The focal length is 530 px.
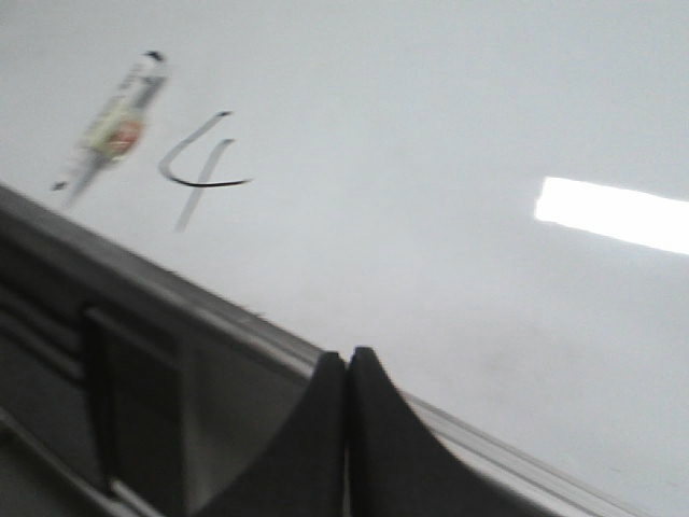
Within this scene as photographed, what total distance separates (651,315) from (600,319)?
0.075 ft

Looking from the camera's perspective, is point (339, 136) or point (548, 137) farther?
point (339, 136)

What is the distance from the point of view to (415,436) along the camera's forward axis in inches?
3.12

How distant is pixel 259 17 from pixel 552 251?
29.6 cm

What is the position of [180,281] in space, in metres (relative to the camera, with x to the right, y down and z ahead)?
(-0.113, 0.023, 0.355)

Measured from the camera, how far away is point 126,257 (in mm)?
379

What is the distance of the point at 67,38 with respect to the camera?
515mm

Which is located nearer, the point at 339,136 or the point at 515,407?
the point at 515,407

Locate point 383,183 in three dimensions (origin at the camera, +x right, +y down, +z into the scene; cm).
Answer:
(2.2, -4.0, 33.2)

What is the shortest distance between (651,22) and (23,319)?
66.7 centimetres

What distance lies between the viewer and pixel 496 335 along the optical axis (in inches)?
10.97

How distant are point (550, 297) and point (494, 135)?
0.339 feet

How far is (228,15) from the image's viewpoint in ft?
1.448

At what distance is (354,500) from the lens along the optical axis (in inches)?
3.74

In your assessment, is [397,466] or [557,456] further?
[557,456]

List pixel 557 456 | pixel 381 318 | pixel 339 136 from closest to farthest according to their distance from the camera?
pixel 557 456 < pixel 381 318 < pixel 339 136

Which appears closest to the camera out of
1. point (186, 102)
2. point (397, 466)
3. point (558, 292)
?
point (397, 466)

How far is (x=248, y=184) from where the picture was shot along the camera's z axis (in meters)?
0.369

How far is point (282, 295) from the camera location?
32.7 centimetres

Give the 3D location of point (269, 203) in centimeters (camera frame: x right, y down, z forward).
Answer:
(-5.4, -3.0, 35.8)

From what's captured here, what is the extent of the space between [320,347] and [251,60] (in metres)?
0.237

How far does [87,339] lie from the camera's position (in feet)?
1.761

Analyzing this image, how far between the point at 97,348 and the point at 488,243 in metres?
0.429
